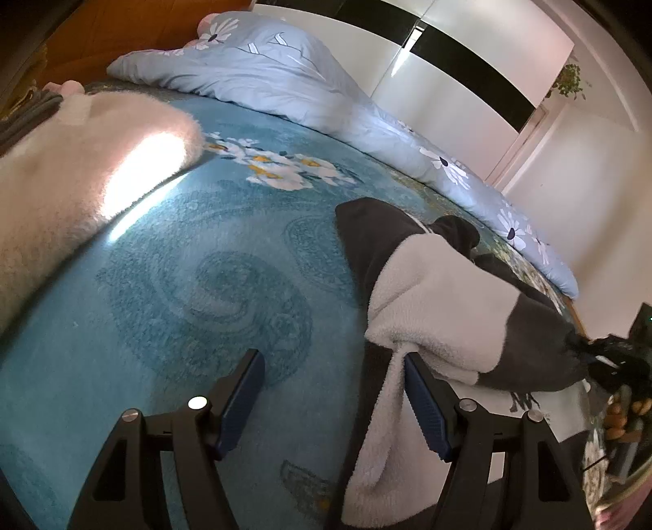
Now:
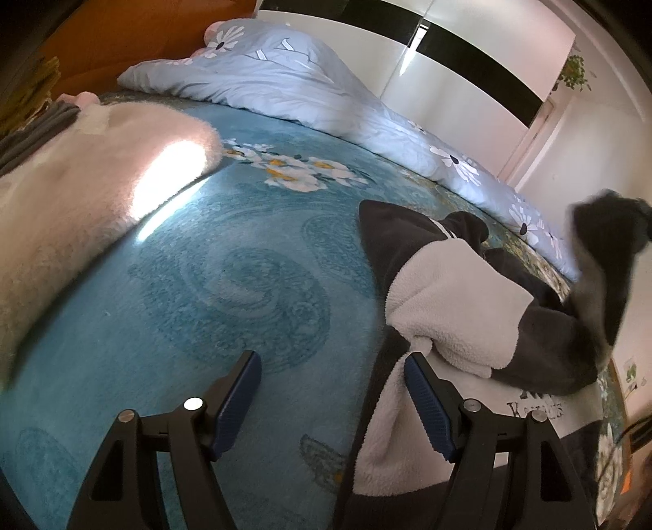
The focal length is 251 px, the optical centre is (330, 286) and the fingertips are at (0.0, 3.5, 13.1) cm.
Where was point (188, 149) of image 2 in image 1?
[167, 141]
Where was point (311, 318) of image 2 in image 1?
[291, 331]
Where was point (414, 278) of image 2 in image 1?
[394, 280]
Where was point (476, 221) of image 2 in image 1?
[465, 225]
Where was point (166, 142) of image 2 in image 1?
[145, 134]
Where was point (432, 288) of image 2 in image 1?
[413, 289]
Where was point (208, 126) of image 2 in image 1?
[190, 118]
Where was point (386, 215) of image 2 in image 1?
[362, 209]
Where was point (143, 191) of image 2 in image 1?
[115, 188]
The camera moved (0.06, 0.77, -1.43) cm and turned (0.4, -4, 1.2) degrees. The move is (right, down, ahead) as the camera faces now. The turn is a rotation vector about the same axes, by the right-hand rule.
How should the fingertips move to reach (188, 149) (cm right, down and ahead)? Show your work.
Match in image 1: (167, 141)
Lens distortion: too large to triangulate
Estimated depth ≈ 17.7 cm
Right of the camera ≈ -12.9 cm
Down from the camera ≈ -12.6 cm
Offset = (right, down, depth) - fingertips = (-12.9, -12.6, 17.7) - (0.0, 3.5, 13.1) = (-12.9, -16.1, 4.6) cm
If I closed now, would that point be between the fingertips? no
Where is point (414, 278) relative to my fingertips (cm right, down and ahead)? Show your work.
Match in image 1: (394, 280)
Lens distortion: small
Corrected for the turn = (394, 280) rotated by (-0.4, 4, -1.2) degrees = (413, 280)
Disparity in y = 280 - 278 = 2 px, too small to triangulate
Estimated depth ≈ 14.8 cm
Right of the camera ≈ 5.2 cm
Down from the camera ≈ -0.5 cm
Offset = (right, down, depth) - fingertips = (5.2, -0.5, 14.8) - (0.0, 3.5, 13.1) = (5.2, -4.0, 1.7) cm
If I closed now, would that point be between the fingertips? no
